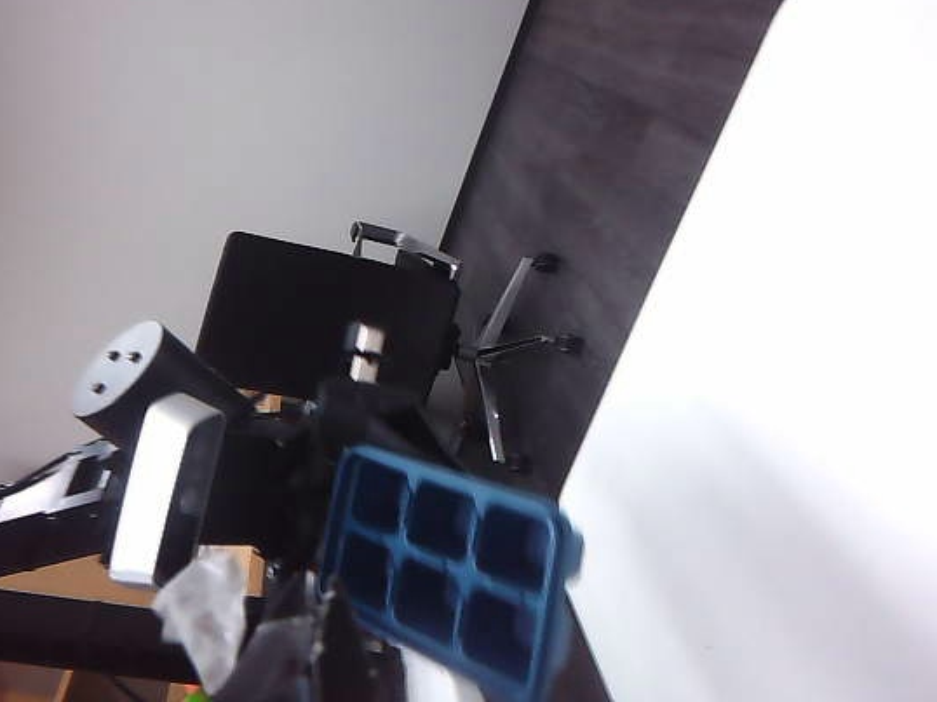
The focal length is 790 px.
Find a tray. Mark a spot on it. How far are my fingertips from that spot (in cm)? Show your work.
Where the fingertips would meet: pixel (315, 589), depth ≈ 9.6 cm
Tray: pixel (450, 565), depth ≈ 29.3 cm
Ahead = object depth − fingertip depth = 29.3 − 9.6 = 19.7 cm
Right of the fingertips ≈ 3.1 cm
Down from the fingertips ≈ 6.7 cm
Total distance = √(ahead² + right² + down²) = √(19.7² + 3.1² + 6.7²) = 21.0 cm
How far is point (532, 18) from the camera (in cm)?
349.5
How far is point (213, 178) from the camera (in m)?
3.492
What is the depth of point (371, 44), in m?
3.408
